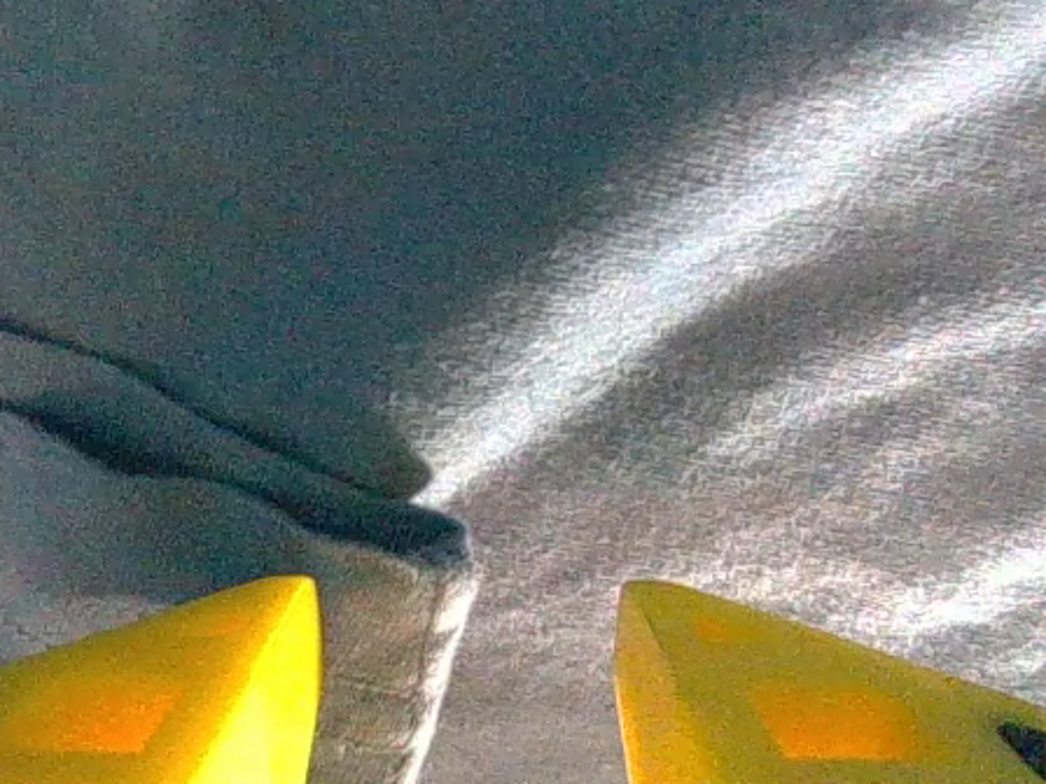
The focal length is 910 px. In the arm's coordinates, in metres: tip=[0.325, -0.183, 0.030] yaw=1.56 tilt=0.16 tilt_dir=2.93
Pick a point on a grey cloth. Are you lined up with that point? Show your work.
Grey cloth: at (650, 155)
Where the gripper would land: (464, 540)
Offset right in the picture ≈ 0.020 m
Offset up in the picture ≈ 0.045 m
Picture right, in the arm's axes = (cos(yaw), sin(yaw)) = (cos(1.56), sin(1.56)) = (0.011, 1.000)
Picture up, in the arm's axes = (-sin(yaw), cos(yaw)) = (-1.000, 0.011)
Move = offset right * picture right + offset up * picture up = 0.020 * (0.011, 1.000) + 0.045 * (-1.000, 0.011) = (-0.045, 0.020) m
Goal = tip + move = (0.325, -0.183) + (-0.045, 0.020) = (0.280, -0.163) m
Distance to move = sqrt((-0.045)^2 + 0.020^2) = 0.049 m
Lined up (within 0.02 m)? 0.049 >= 0.02, so no
